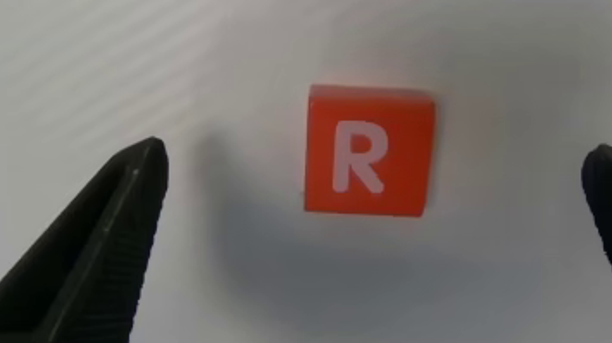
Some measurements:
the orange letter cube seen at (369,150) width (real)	0.029 m
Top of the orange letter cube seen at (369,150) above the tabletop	0.016 m
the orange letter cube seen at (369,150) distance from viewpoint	0.130 m
